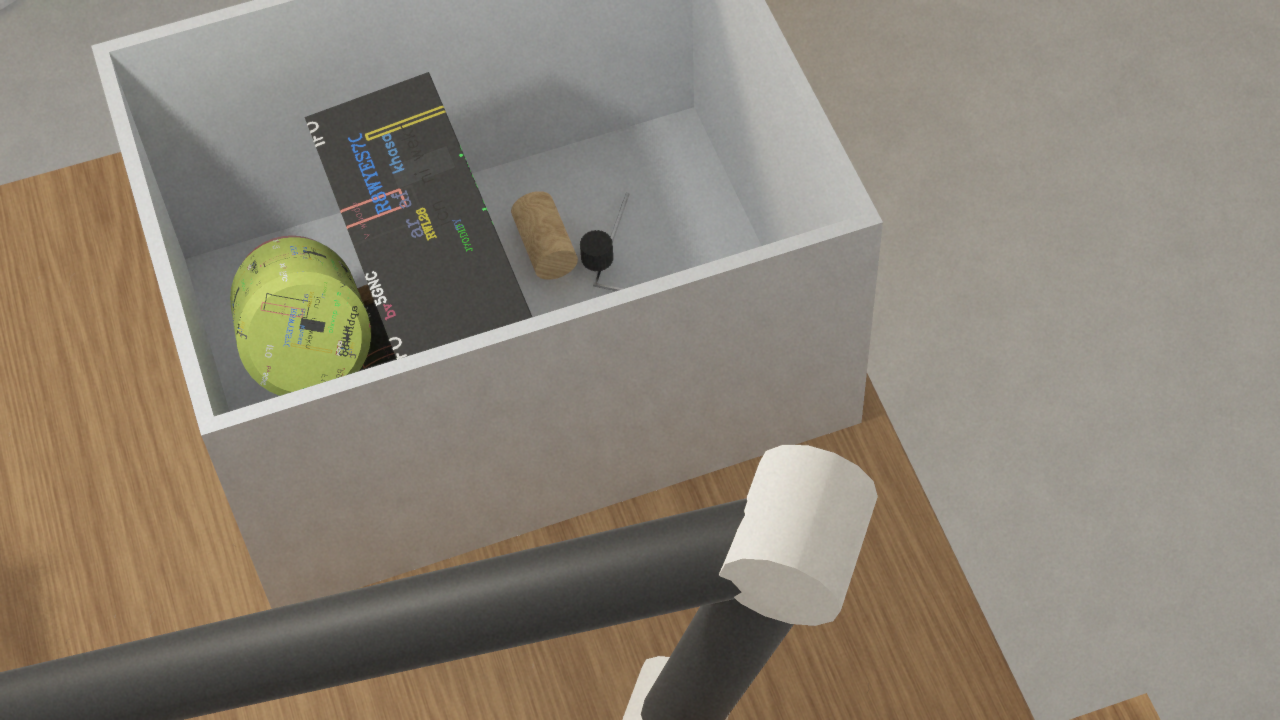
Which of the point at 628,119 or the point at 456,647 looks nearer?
the point at 456,647

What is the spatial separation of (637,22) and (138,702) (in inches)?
24.96

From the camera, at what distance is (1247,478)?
2122 millimetres

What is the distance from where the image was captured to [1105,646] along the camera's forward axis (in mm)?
2025

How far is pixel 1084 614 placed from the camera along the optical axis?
2.04 meters

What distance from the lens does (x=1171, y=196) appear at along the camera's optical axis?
2321mm

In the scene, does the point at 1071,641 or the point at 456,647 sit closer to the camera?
the point at 456,647

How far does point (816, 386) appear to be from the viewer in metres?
1.32

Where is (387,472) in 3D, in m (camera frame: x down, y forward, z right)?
(0.066, 1.222, -0.148)

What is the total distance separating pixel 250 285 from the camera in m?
1.22

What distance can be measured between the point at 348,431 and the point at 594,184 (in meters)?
0.38

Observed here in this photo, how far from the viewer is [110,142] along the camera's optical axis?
7.920ft

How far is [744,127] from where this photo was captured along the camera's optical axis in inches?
54.98

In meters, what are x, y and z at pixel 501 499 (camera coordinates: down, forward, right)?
(0.087, 1.293, -0.086)

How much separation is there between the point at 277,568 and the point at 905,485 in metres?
0.40

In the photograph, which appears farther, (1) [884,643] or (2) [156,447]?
(2) [156,447]

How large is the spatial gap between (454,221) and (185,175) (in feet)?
0.83
